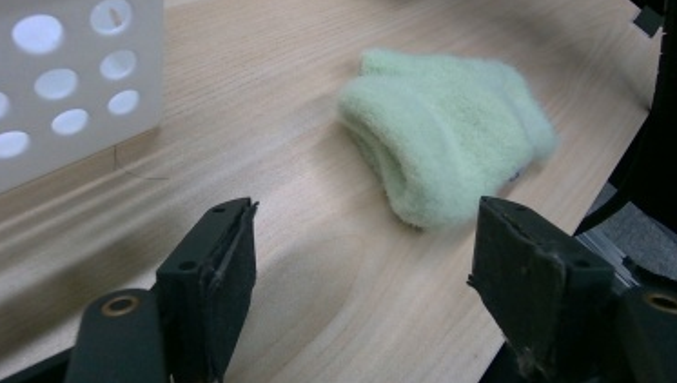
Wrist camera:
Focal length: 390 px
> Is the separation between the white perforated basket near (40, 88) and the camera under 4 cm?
no
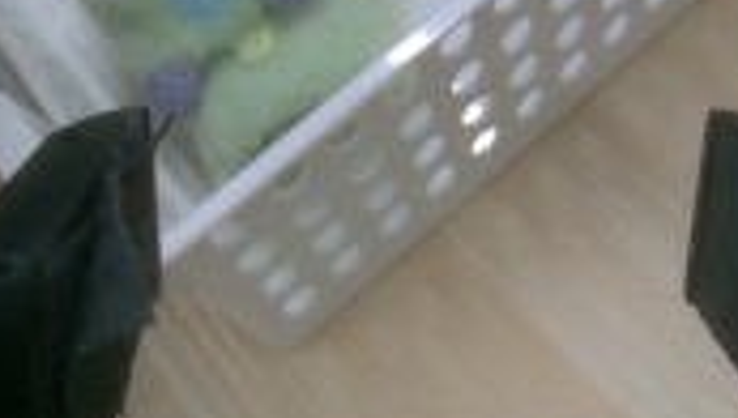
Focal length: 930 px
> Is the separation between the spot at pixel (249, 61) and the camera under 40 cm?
yes
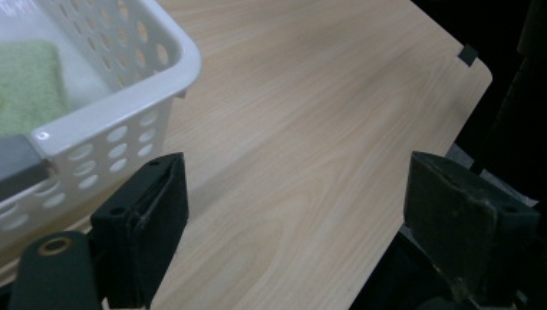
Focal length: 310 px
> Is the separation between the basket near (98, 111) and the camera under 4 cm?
no
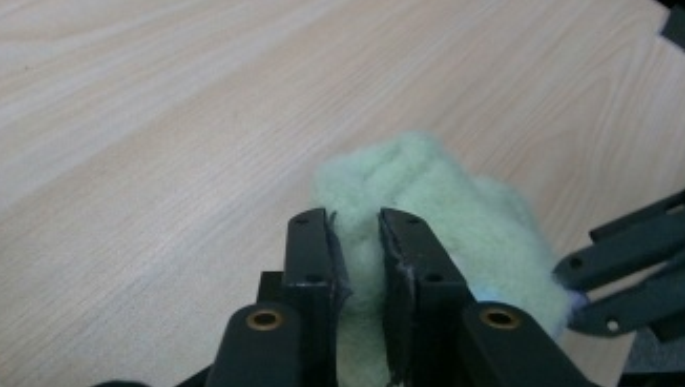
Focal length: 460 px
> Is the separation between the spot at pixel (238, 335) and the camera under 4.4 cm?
no
